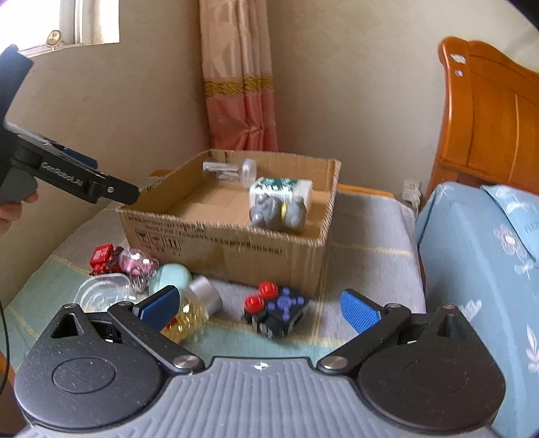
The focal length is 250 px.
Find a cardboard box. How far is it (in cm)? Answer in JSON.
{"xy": [223, 248], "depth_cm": 25.5}
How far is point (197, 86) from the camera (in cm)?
75.8
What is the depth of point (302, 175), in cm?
44.1
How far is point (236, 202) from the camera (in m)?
0.415
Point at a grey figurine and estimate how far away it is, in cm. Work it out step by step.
Pixel: (270, 213)
Opposite edges: (250, 211), (306, 214)
Span in pixels = sqrt((306 - 250)^2 + (214 - 211)^2) = 56 px
Actual span: about 7.0 cm
Depth = focal length * actual span / span in pixels = 250 * 7.0 / 56 = 31.2 cm
